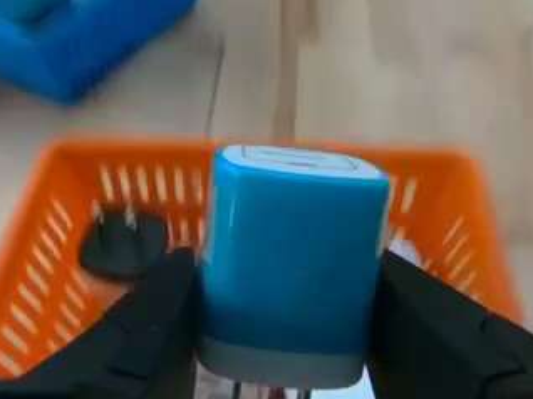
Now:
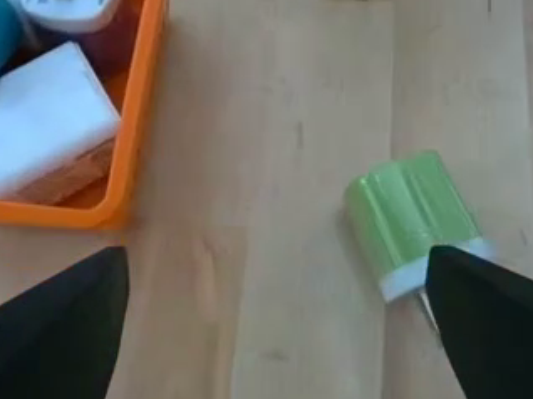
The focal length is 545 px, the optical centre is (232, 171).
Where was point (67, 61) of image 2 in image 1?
hidden
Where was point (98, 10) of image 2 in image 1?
hidden
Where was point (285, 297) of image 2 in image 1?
out of view
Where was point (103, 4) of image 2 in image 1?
hidden
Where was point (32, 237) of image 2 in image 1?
out of view
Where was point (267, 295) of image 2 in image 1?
out of view
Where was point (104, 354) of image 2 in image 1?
on the gripper
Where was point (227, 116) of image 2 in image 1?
hidden
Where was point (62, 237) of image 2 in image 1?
out of view
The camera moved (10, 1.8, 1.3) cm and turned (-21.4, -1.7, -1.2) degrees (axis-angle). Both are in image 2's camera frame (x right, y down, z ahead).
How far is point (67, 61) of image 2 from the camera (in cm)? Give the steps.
Same point in image 1: hidden, so can't triangulate
Estimated depth ≈ 16.2 cm
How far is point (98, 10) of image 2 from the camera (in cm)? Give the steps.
Same point in image 1: hidden, so can't triangulate
Estimated depth ≈ 16.2 cm
